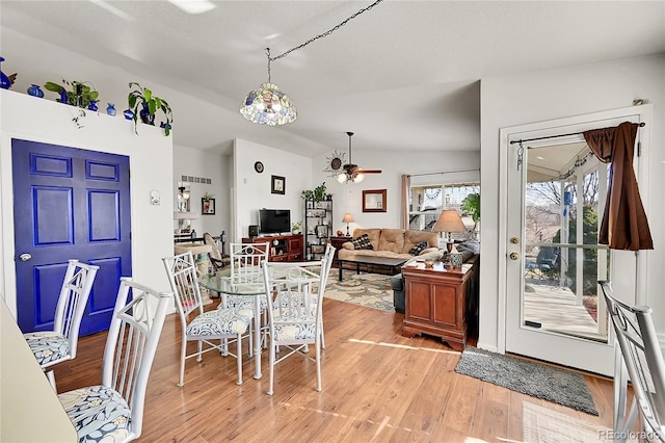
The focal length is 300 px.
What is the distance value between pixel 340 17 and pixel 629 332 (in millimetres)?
2295

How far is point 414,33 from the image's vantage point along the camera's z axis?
2176mm

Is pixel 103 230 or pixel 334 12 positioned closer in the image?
pixel 334 12

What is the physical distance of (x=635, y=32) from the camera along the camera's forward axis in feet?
6.41

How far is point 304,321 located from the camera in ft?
7.07

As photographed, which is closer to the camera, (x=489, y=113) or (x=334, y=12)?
(x=334, y=12)

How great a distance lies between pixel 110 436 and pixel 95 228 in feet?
8.83

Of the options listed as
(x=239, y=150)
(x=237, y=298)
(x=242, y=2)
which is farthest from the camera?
(x=239, y=150)

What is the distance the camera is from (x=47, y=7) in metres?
2.15

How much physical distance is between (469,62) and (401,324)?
2.70 meters

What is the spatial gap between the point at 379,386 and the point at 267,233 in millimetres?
5135

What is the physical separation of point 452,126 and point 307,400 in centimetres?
415

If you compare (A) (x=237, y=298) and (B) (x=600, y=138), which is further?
(A) (x=237, y=298)

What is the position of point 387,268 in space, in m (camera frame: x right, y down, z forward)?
(1.12, 0.97, 6.13)

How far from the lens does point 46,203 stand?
9.00 feet

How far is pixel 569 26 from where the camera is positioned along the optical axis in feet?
6.41

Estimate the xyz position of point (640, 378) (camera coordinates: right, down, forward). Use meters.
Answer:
(1.07, 0.54, 1.04)

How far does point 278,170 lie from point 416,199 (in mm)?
3439

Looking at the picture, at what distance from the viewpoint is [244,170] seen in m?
6.45

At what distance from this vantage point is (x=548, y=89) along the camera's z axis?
2.51 m

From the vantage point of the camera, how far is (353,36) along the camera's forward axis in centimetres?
227

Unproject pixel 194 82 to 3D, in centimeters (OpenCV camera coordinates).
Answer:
(-153, -154, 333)

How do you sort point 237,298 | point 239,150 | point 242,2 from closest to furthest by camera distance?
point 242,2
point 237,298
point 239,150
